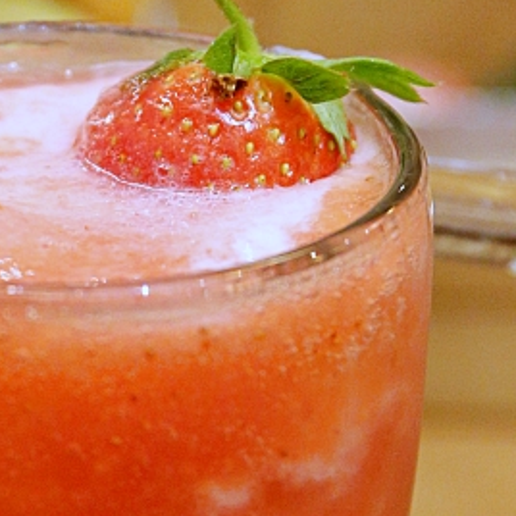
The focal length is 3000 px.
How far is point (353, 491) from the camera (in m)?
0.332
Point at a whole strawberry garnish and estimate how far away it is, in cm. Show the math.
Pixel: (233, 112)
Edge pixels: (79, 135), (422, 81)
Apparent size = sqrt((422 - 79)^2 + (135 - 81)^2) = 347 px
Actual size: about 3.9 cm
Depth = focal length * actual size / apparent size = 3000 * 3.9 / 347 = 33.7 cm
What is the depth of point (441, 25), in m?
0.662
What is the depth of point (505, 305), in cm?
57.6
